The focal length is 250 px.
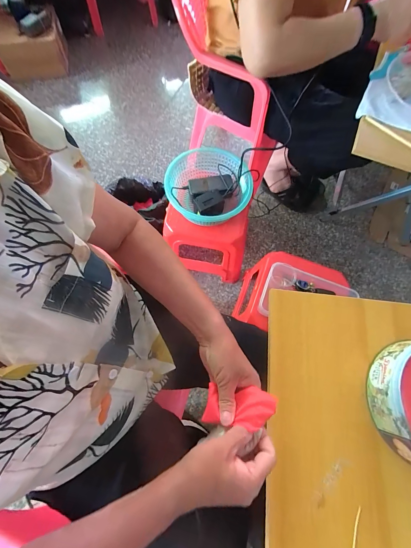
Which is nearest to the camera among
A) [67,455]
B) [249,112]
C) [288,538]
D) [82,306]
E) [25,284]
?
[25,284]

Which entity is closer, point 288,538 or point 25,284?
point 25,284

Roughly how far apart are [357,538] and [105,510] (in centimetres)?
33.7

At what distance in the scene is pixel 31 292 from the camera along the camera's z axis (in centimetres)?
21.2

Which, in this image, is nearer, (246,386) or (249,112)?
(246,386)

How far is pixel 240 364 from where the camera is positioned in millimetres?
343

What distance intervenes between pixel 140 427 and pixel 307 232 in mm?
949

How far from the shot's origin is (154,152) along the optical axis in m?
1.226

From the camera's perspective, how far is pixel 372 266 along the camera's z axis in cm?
105.2

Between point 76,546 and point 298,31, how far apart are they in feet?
2.814

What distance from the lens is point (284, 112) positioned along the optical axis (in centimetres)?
69.4

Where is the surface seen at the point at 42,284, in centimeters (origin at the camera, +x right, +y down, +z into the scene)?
(-14.2, 0.9, 22.0)

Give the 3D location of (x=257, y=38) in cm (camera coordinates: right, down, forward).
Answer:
(11.4, -51.5, 55.6)

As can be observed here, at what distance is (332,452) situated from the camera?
1.237 ft

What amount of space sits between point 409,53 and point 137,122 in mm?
1117

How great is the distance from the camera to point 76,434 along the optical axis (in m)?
0.292

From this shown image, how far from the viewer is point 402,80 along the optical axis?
0.642 metres

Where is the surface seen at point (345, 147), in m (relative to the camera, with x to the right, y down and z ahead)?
(0.388, -0.351, 0.704)

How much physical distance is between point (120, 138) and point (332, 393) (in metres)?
1.355

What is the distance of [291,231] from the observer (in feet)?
3.611

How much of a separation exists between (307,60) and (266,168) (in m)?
0.526

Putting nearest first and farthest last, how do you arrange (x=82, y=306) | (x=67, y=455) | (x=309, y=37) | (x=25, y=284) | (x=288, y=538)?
1. (x=25, y=284)
2. (x=82, y=306)
3. (x=67, y=455)
4. (x=288, y=538)
5. (x=309, y=37)

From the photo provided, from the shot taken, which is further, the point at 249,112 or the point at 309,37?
the point at 249,112
